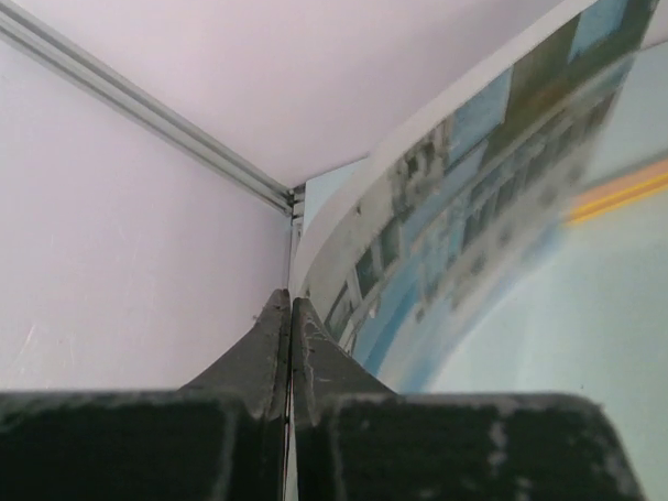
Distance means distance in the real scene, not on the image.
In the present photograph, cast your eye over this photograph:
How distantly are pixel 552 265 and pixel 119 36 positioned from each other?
0.554 metres

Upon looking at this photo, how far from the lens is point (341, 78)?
1.973 feet

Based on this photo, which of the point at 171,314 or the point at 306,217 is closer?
the point at 171,314

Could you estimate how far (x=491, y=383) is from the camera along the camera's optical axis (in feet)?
1.668

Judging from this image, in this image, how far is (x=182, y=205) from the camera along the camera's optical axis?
2.204ft

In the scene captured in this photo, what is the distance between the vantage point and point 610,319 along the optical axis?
0.468m

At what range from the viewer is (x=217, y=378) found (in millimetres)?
82

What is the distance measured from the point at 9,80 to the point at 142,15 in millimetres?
167

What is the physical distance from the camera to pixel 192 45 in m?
0.552

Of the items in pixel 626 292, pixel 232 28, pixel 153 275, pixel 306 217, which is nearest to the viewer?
pixel 626 292

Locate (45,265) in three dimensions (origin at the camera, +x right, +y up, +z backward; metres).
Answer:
(-0.316, -0.017, -0.493)

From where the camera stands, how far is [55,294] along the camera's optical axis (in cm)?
49.6

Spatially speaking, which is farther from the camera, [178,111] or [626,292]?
[178,111]

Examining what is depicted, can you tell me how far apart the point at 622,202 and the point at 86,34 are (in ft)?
2.039

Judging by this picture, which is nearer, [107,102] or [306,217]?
[107,102]

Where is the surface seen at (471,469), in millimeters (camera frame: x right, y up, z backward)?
(9, -14, -32)

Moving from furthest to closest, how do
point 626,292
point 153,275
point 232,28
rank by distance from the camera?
point 153,275, point 232,28, point 626,292

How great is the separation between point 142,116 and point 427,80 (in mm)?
382

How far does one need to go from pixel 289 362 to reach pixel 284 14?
0.510 meters

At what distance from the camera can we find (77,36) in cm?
53.8

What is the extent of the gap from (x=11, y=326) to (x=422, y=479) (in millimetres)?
540

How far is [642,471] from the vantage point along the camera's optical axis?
0.412 m

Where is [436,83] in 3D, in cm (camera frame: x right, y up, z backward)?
(12.8, 21.2, -60.7)
